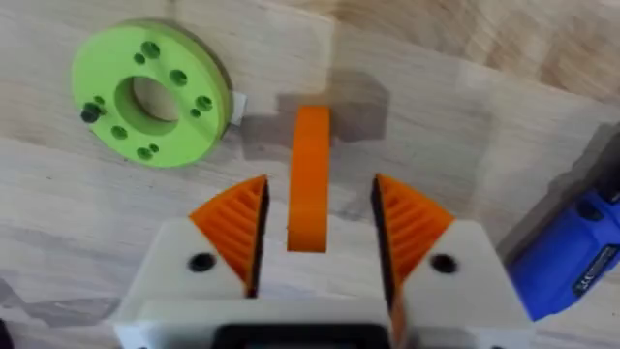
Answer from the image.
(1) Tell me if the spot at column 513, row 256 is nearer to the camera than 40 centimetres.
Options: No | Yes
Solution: Yes
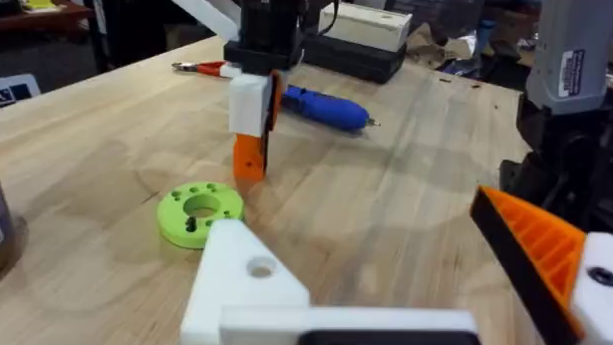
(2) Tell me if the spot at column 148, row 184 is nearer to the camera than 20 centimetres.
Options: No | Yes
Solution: No
